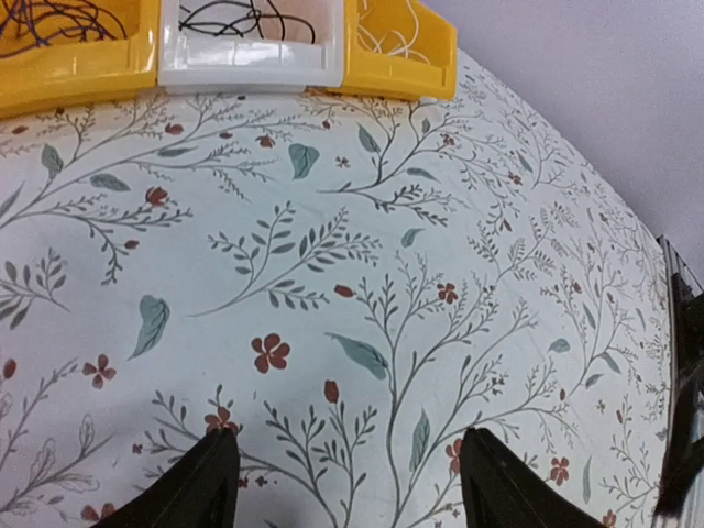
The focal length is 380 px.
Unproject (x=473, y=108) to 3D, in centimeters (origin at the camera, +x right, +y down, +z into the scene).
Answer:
(13.9, -16.8, 38.0)

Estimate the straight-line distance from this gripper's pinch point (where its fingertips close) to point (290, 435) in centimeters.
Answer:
4.5

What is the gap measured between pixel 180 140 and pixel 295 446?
0.17 m

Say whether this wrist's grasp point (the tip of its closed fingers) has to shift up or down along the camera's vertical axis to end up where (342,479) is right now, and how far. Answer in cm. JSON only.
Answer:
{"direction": "down", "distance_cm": 3.2}

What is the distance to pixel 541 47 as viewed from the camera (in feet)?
1.56

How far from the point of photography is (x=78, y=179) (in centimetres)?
15.0

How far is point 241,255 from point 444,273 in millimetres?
113

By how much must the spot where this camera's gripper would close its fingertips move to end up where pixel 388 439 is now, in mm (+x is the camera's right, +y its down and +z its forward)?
(16, 23, 49)

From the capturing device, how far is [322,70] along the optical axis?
22.4cm

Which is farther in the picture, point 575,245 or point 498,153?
point 498,153

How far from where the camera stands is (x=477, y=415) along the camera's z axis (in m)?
0.17

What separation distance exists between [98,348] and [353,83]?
0.732ft

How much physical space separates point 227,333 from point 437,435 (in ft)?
0.33

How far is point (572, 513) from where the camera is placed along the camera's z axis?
51 millimetres

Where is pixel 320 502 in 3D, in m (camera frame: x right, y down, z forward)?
(-0.010, 0.090, 0.118)

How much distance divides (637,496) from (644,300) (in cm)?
22.2

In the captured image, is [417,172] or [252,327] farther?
[417,172]

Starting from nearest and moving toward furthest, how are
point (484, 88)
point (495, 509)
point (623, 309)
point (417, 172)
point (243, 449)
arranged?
point (495, 509) → point (243, 449) → point (417, 172) → point (623, 309) → point (484, 88)

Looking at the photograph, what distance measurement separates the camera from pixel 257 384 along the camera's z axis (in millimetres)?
136

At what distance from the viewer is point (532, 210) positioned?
0.30 m

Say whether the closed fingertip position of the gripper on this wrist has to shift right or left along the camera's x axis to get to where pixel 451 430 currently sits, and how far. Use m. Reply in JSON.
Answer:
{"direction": "right", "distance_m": 0.047}

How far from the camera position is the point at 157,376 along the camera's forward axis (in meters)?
0.12

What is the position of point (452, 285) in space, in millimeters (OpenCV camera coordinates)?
(59, 15, 207)

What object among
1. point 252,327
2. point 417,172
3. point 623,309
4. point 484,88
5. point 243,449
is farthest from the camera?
point 484,88

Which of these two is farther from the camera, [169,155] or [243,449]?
[169,155]

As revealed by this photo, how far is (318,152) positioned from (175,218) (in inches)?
4.01

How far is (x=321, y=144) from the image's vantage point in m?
0.23
